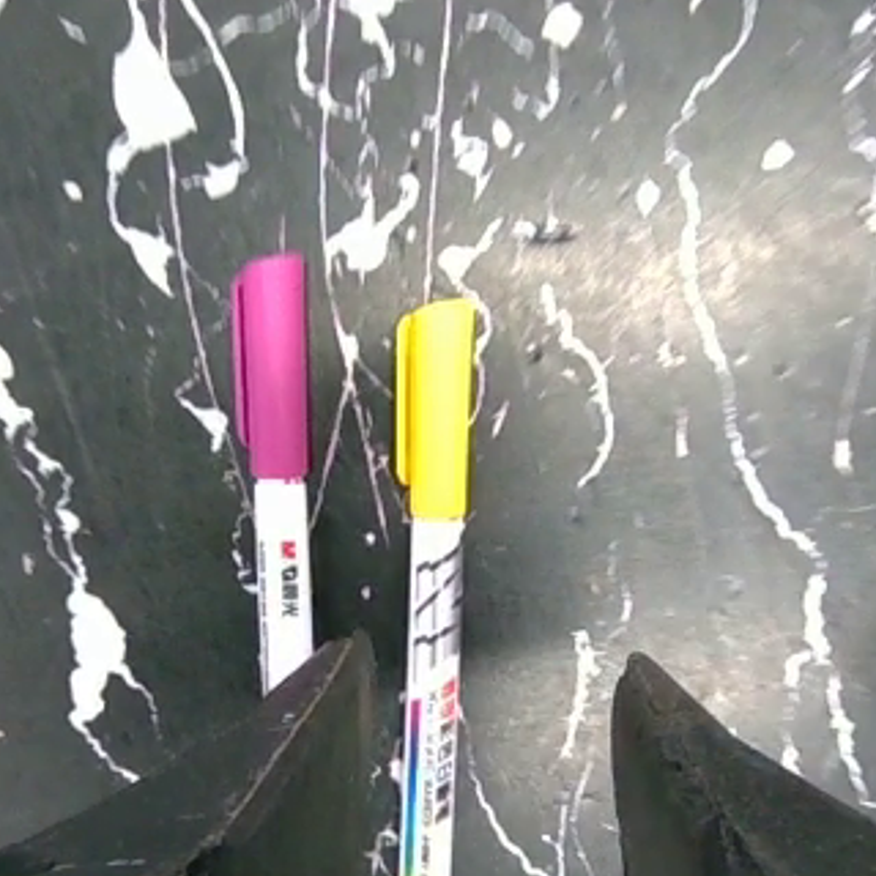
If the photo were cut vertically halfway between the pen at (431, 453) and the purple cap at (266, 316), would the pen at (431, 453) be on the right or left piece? right
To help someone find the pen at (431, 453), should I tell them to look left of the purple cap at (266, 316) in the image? no
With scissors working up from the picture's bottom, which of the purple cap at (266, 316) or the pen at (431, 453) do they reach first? the pen
